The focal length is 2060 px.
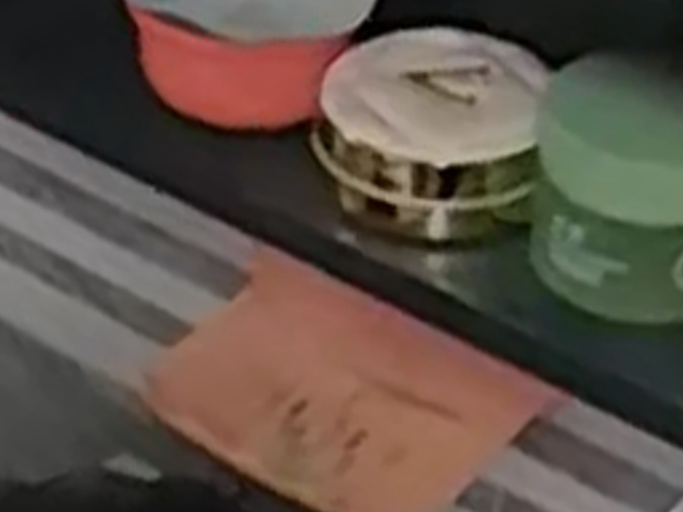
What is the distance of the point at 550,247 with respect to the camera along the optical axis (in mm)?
585

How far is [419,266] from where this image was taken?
2.034 ft

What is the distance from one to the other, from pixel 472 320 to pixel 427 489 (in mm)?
153

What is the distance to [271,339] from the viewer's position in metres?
0.78

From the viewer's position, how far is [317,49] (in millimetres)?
654

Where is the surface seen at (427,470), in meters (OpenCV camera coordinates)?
(0.032, 0.079, 0.757)

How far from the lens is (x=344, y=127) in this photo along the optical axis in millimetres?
618

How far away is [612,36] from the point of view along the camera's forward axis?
0.59 m

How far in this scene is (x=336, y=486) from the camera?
768 millimetres

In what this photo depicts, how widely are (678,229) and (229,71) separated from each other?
0.533ft

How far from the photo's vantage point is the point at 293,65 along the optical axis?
0.65m

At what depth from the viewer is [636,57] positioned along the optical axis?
1.946ft

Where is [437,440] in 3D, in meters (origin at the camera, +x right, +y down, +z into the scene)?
(0.036, 0.068, 0.760)

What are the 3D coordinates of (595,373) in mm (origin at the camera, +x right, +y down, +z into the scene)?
(73, 34, 589)
